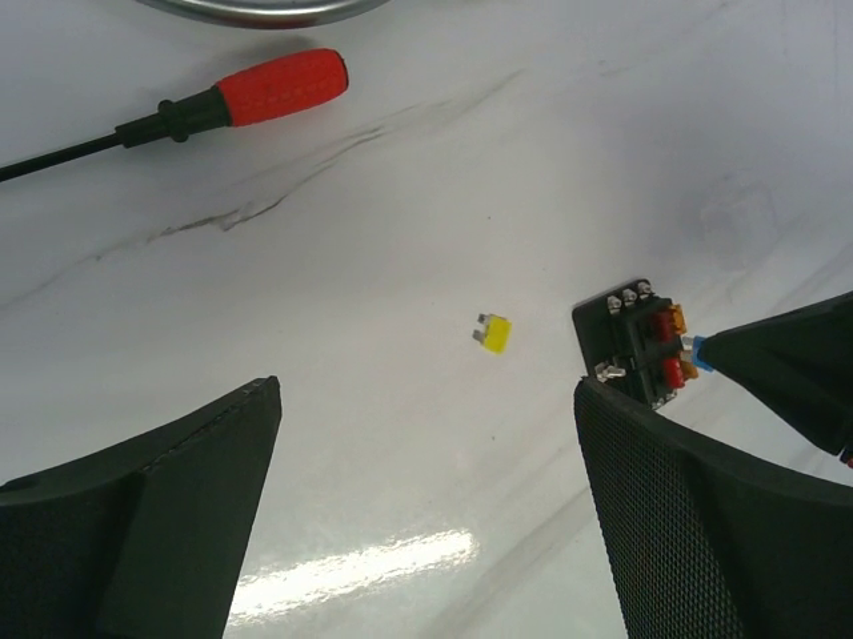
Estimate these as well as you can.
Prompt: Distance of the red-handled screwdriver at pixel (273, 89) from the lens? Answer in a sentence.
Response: From the lens, the red-handled screwdriver at pixel (273, 89) is about 216 millimetres away.

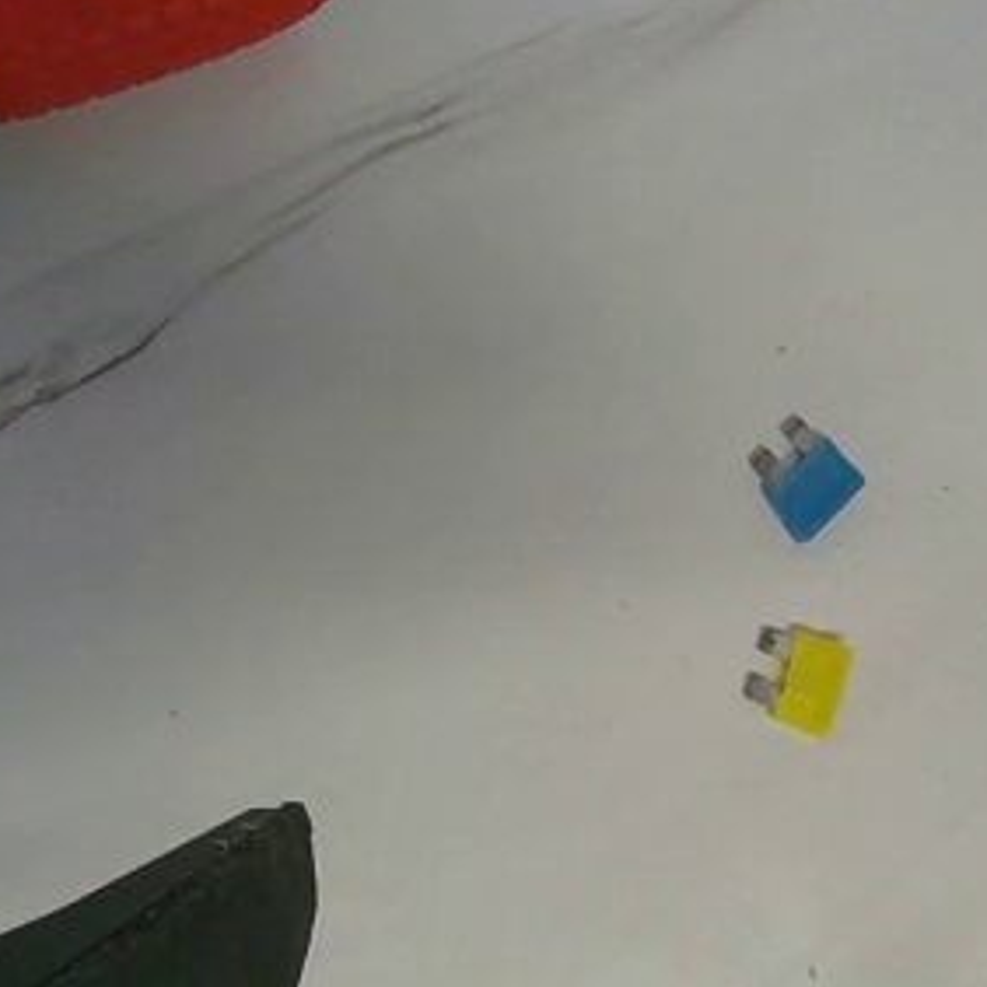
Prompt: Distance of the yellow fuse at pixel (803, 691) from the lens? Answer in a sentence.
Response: From the lens, the yellow fuse at pixel (803, 691) is about 267 millimetres away.

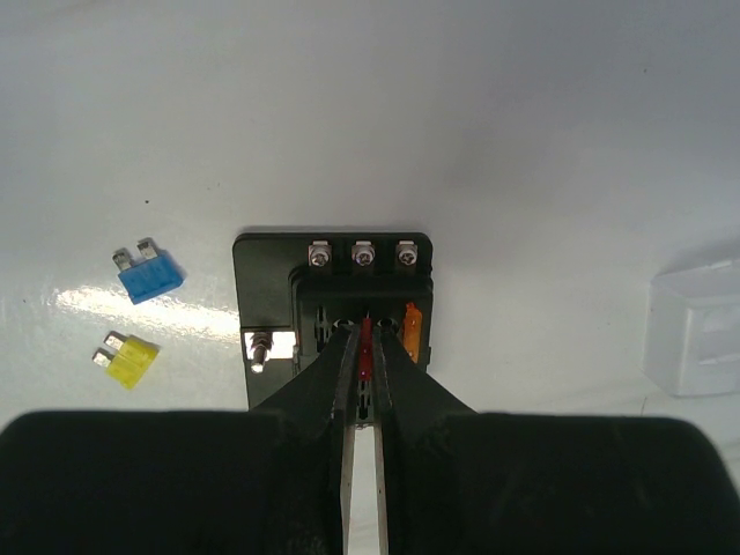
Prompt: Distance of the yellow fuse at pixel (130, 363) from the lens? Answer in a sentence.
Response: From the lens, the yellow fuse at pixel (130, 363) is about 172 millimetres away.

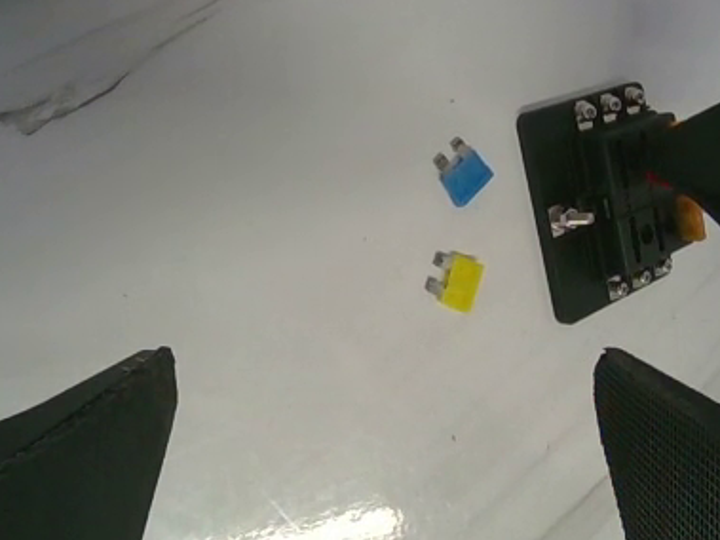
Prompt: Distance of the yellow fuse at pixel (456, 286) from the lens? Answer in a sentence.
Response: From the lens, the yellow fuse at pixel (456, 286) is about 268 millimetres away.

